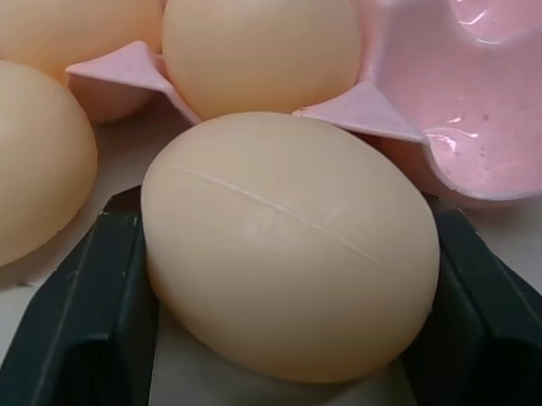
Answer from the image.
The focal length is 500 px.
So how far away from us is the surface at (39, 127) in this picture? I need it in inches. 3.1 inches
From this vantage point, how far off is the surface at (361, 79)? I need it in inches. 4.2 inches
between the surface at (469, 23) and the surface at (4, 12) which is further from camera the surface at (469, 23)
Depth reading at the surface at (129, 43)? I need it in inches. 3.7 inches
